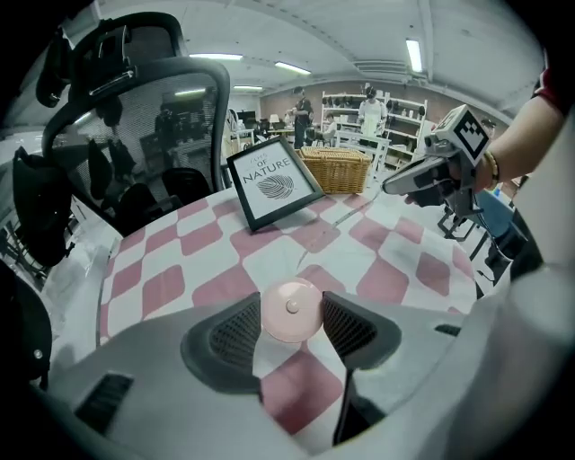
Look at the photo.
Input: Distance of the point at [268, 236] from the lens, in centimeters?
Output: 23.7
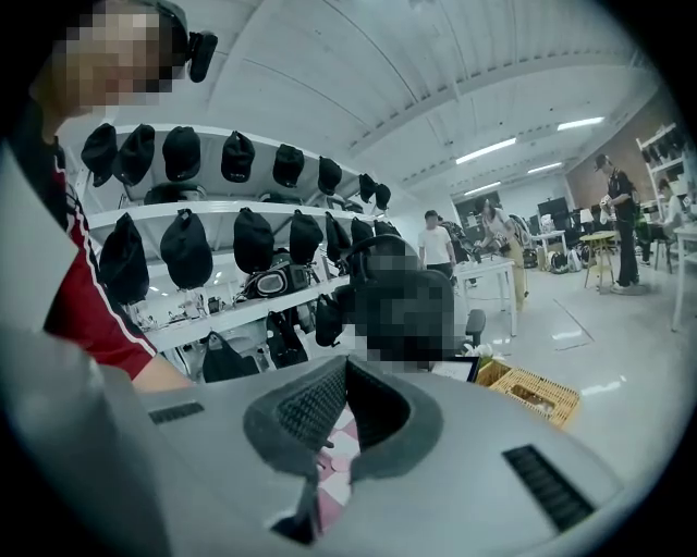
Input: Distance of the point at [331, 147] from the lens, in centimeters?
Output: 208.1
